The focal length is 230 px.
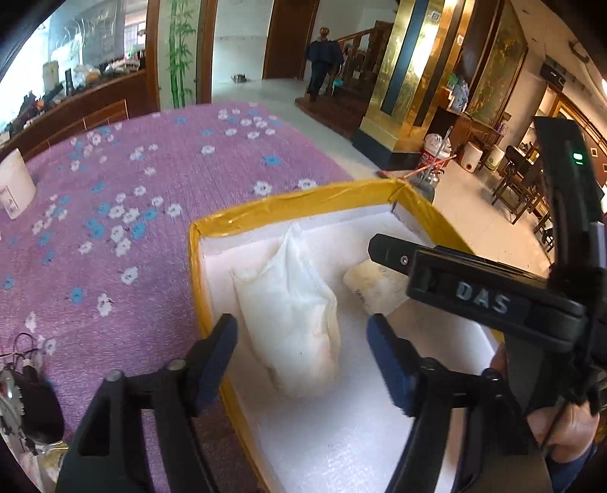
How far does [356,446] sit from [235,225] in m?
0.196

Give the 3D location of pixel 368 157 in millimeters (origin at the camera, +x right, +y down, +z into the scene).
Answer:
(607, -909, 1971)

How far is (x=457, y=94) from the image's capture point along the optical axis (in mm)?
1443

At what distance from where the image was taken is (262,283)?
15.9 centimetres

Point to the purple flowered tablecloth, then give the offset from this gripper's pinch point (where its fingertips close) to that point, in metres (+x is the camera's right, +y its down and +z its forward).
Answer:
(159, 212), offset (-0.160, -0.083, 0.092)

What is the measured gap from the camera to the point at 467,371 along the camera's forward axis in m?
0.153

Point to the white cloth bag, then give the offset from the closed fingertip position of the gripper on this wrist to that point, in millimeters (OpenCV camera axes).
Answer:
[295,314], offset (-4, 3, 16)

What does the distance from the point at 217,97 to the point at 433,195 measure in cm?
306.0

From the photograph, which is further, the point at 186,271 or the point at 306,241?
the point at 306,241

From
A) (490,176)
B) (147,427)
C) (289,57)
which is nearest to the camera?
(147,427)

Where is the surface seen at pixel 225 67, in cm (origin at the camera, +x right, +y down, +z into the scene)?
(-137.6, -336.7, 300.1)

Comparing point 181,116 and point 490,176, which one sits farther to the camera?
point 490,176

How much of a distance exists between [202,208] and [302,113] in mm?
2792

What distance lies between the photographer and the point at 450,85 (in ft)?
4.394

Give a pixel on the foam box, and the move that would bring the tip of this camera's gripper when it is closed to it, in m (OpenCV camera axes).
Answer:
[287, 204], offset (-0.013, -0.079, 0.071)

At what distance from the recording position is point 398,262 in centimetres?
13.2

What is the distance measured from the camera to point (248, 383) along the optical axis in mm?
139

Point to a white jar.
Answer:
(12, 181)

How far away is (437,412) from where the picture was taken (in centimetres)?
4.9

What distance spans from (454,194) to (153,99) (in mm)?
2559

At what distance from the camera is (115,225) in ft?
0.658
